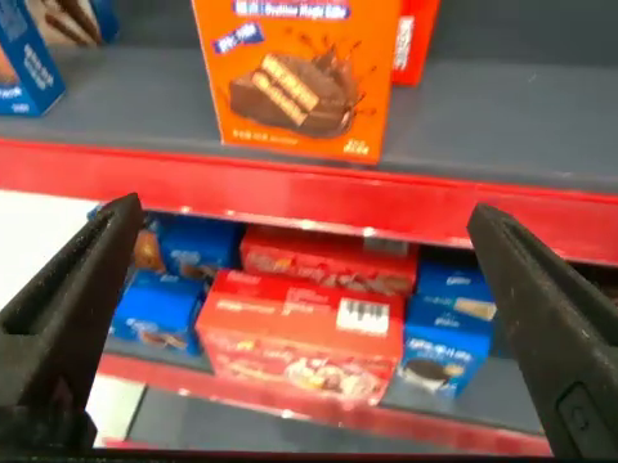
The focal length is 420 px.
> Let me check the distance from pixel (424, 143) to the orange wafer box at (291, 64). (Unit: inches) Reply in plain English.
approx 4 in
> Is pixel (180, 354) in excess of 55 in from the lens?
No.
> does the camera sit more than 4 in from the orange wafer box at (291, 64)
Yes.
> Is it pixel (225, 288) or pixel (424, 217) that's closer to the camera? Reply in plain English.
Pixel (424, 217), by the look of it.
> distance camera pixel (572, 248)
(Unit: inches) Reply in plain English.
The camera is 11 in from pixel (572, 248).
